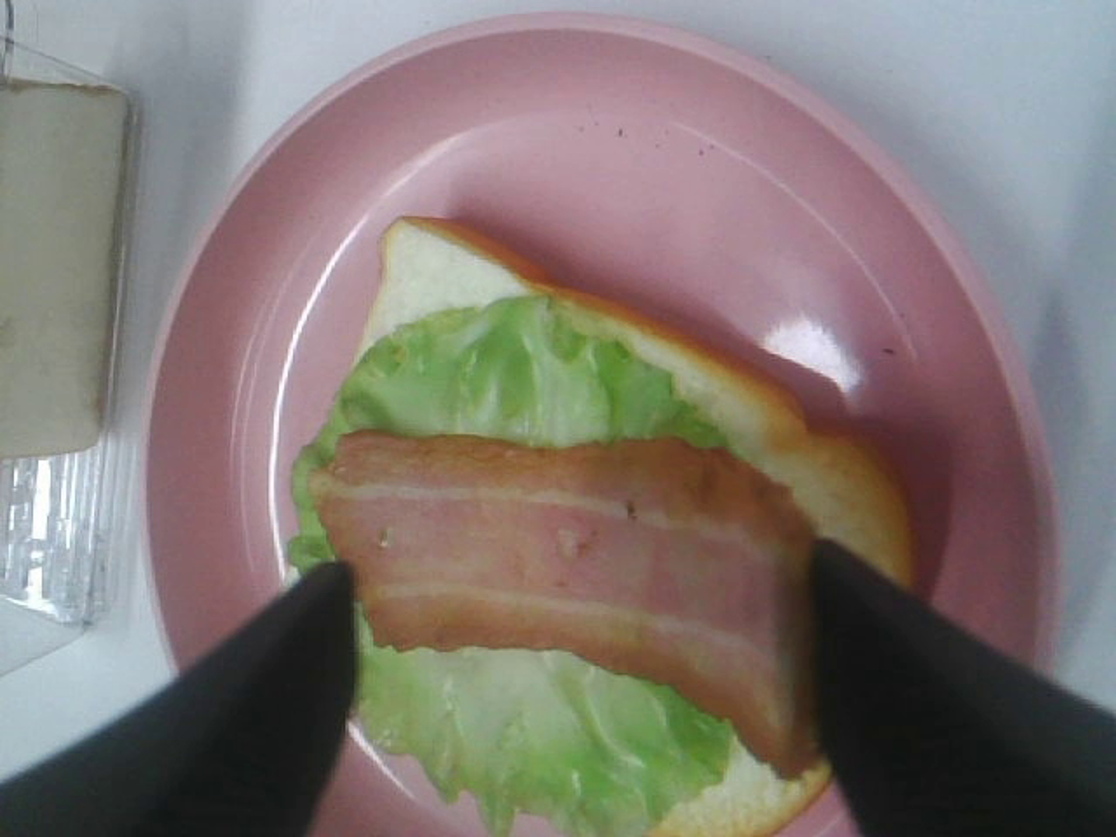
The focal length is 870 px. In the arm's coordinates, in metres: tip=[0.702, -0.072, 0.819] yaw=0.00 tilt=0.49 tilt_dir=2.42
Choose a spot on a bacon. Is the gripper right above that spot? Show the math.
Bacon: pixel (653, 558)
Where the gripper would land: (575, 600)
Error right in the image ≈ 0.012 m
Error up in the image ≈ 0.008 m
Image right, in the arm's axes = (cos(yaw), sin(yaw)) = (cos(0.00), sin(0.00)) = (1.000, 0.000)
Image up, in the arm's axes = (-sin(yaw), cos(yaw)) = (0.000, 1.000)
Move = error right × image right + error up × image up = 0.012 × (1.000, 0.000) + 0.008 × (0.000, 1.000) = (0.012, 0.008) m
Goal = tip + move = (0.702, -0.072) + (0.012, 0.008) = (0.714, -0.064) m
Length of the move = √(0.012² + 0.008²) = 0.014 m
Lined up (within 0.02 m)? 0.014 < 0.02, so yes
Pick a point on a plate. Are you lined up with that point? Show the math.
Plate: pixel (675, 182)
Where the gripper would land: (575, 600)
Error right in the image ≈ -0.001 m
Error up in the image ≈ 0.071 m
Image right, in the arm's axes = (cos(yaw), sin(yaw)) = (cos(0.00), sin(0.00)) = (1.000, 0.000)
Image up, in the arm's axes = (-sin(yaw), cos(yaw)) = (0.000, 1.000)
Move = error right × image right + error up × image up = -0.001 × (1.000, 0.000) + 0.071 × (0.000, 1.000) = (-0.001, 0.071) m
Goal = tip + move = (0.702, -0.072) + (-0.001, 0.071) = (0.701, -0.001) m
Length of the move = √((-0.001)² + 0.071²) = 0.071 m
Lined up (within 0.02 m)? 0.071 ≥ 0.02, so no
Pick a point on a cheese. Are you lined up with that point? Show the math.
Cheese: pixel (63, 131)
Where the gripper would land: (575, 600)
Error right in the image ≈ -0.166 m
Error up in the image ≈ 0.092 m
Image right, in the arm's axes = (cos(yaw), sin(yaw)) = (cos(0.00), sin(0.00)) = (1.000, 0.000)
Image up, in the arm's axes = (-sin(yaw), cos(yaw)) = (0.000, 1.000)
Move = error right × image right + error up × image up = -0.166 × (1.000, 0.000) + 0.092 × (0.000, 1.000) = (-0.166, 0.092) m
Goal = tip + move = (0.702, -0.072) + (-0.166, 0.092) = (0.536, 0.020) m
Length of the move = √((-0.166)² + 0.092²) = 0.190 m
Lined up (within 0.02 m)? 0.190 ≥ 0.02, so no
